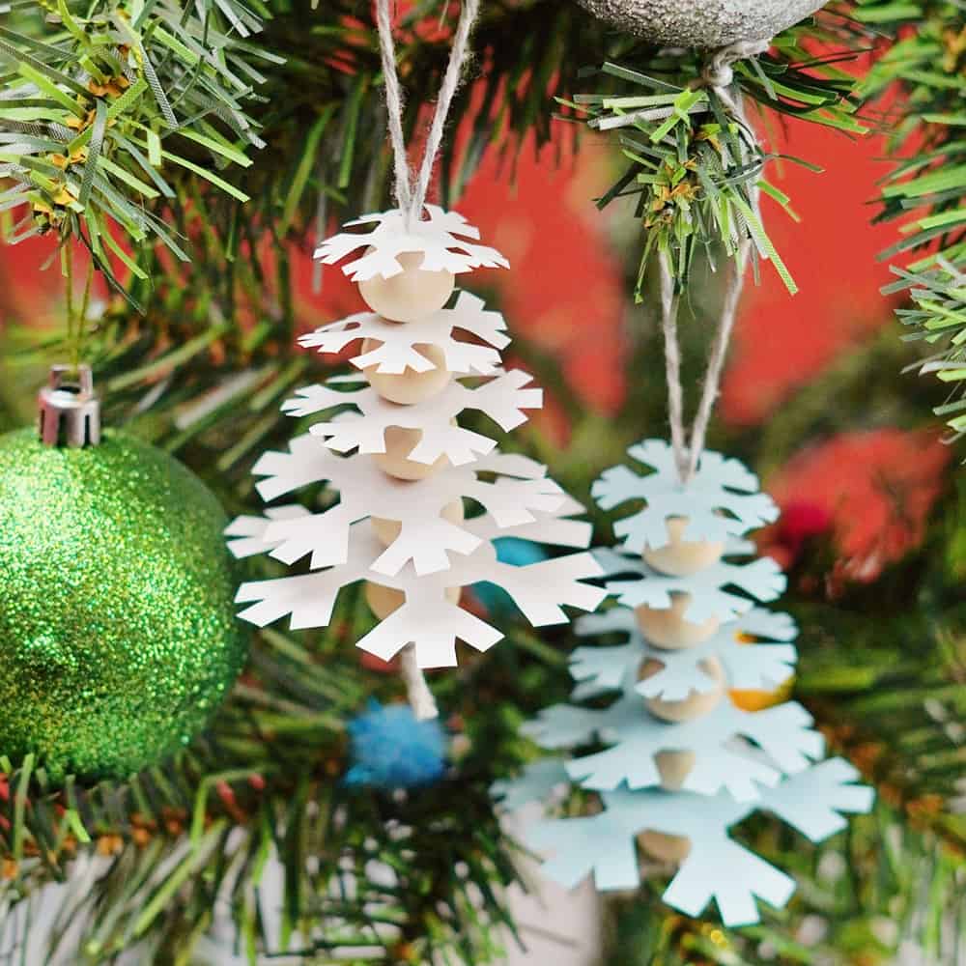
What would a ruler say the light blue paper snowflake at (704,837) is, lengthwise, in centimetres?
Approximately 6.3cm.
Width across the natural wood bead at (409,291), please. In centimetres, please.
Approximately 1.5cm.
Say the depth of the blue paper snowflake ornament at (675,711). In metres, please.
Approximately 0.321m.
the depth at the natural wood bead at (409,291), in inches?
Approximately 10.5in.
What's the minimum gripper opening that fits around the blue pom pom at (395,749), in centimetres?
Approximately 2.0cm.
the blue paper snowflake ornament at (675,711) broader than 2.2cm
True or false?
True.
